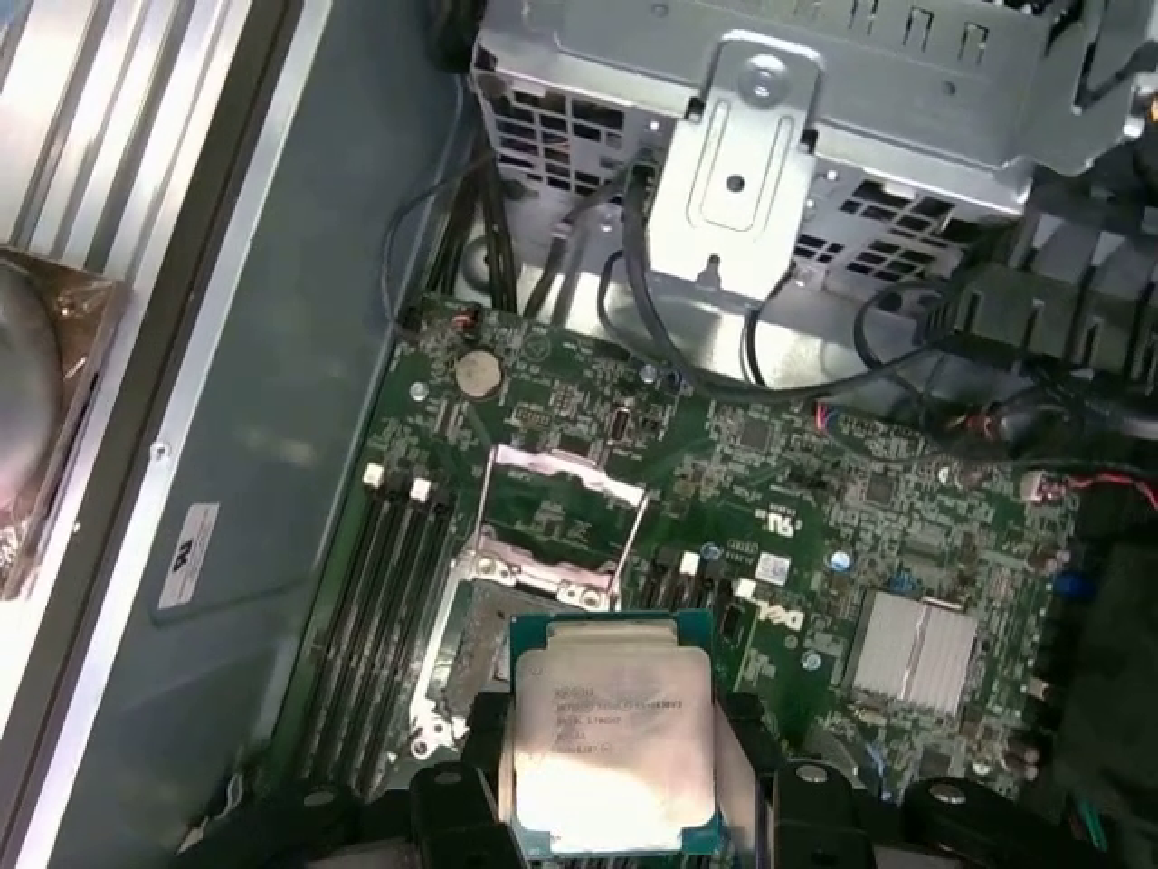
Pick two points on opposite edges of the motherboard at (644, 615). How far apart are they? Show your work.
Real size ≈ 30.3 cm
Opposite edges: (337, 527), (1022, 723)
Size in the image = √((1022 - 337)² + (723 - 527)²) = 712 px
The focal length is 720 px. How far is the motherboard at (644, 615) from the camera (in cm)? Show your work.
Distance = focal length × real size / size in the image = 720 × 30.3 / 712 = 30.6 cm
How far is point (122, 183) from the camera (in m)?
0.351
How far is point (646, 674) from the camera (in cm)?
15.5
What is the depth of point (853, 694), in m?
0.301
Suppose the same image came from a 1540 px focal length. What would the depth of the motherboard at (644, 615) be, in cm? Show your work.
Distance = focal length × real size / size in the image = 1540 × 30.3 / 712 = 65.5 cm
